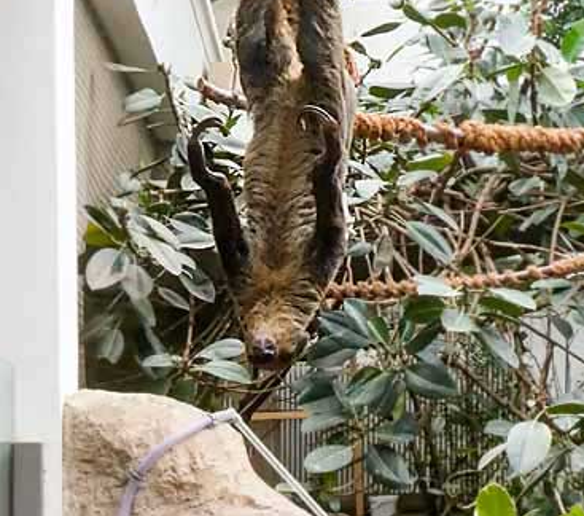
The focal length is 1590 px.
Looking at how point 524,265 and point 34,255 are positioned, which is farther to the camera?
point 524,265

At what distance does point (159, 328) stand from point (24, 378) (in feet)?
6.85

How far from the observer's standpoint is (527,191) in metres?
5.47

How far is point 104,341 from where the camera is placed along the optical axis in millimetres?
5233

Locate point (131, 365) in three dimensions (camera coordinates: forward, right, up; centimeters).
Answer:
(580, -58, -39)

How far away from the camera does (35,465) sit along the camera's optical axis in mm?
3776

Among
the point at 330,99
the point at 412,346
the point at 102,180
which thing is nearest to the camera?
the point at 330,99

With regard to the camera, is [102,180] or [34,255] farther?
[102,180]

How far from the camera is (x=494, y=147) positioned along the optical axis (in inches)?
122

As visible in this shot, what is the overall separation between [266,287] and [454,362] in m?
4.11

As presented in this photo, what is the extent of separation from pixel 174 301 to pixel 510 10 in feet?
4.98

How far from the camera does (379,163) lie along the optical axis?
5.31 m

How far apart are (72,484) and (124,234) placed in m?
1.26

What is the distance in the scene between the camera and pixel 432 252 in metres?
4.47

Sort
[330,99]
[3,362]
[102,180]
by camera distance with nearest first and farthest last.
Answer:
[330,99], [3,362], [102,180]

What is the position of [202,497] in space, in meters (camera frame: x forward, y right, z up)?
(4.04, -0.23, -0.61)

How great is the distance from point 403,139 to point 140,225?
1.64 metres

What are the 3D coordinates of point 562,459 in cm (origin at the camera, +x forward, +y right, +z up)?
(451, 77, -58)

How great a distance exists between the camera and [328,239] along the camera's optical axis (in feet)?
4.92

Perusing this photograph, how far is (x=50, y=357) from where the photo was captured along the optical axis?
12.9ft

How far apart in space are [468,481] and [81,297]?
2.72m

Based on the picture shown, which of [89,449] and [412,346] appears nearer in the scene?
[89,449]

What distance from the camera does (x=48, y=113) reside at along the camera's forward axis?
4014mm
